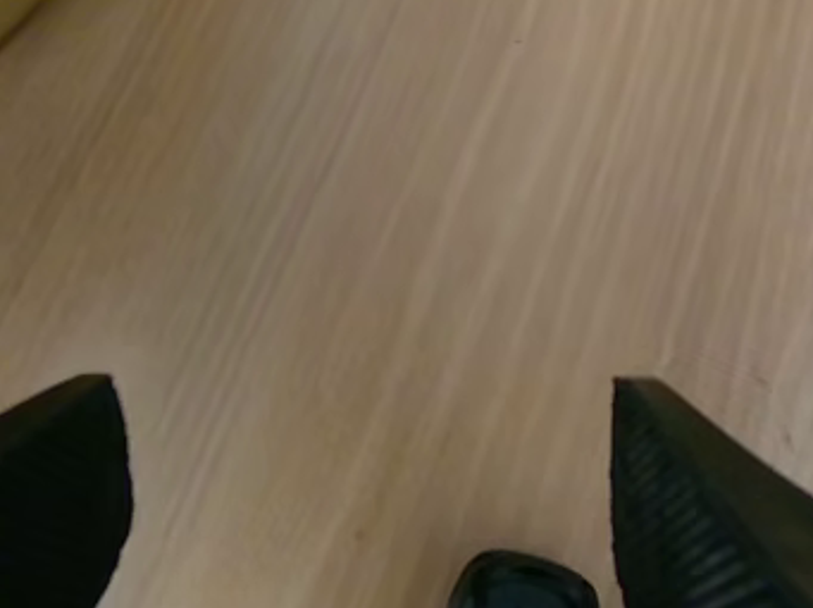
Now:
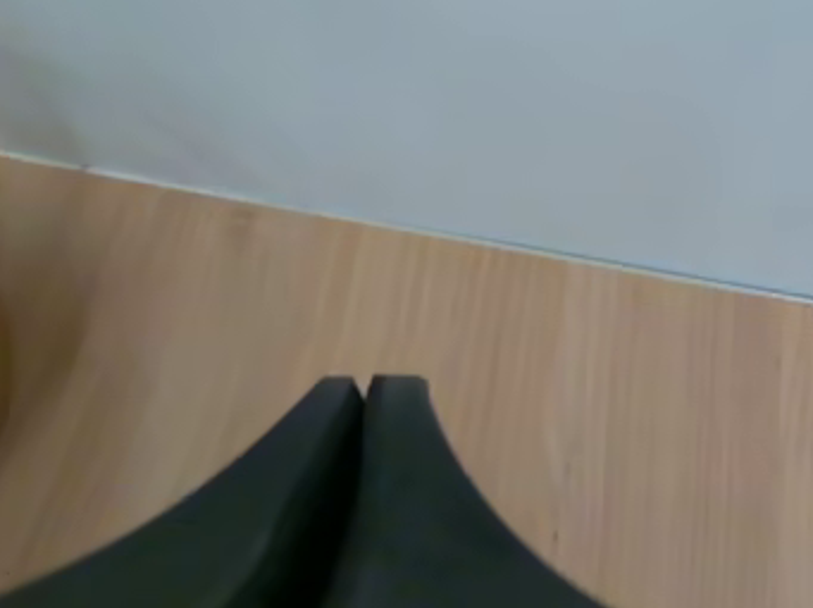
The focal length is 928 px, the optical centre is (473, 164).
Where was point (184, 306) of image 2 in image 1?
out of view
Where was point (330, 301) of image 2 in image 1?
out of view
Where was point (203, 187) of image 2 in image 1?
out of view
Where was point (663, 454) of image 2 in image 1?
out of view
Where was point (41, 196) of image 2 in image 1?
out of view
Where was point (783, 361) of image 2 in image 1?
out of view
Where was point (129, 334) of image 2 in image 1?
out of view
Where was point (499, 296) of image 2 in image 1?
out of view
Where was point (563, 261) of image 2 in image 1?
out of view
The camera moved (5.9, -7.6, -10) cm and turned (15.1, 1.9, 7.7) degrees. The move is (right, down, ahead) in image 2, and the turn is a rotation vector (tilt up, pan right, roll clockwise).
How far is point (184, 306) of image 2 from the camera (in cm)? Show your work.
Match in image 1: out of view, so can't triangulate
Estimated depth ≈ 35.3 cm
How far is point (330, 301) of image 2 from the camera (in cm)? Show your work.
Match in image 1: out of view, so can't triangulate
Estimated depth ≈ 35.5 cm
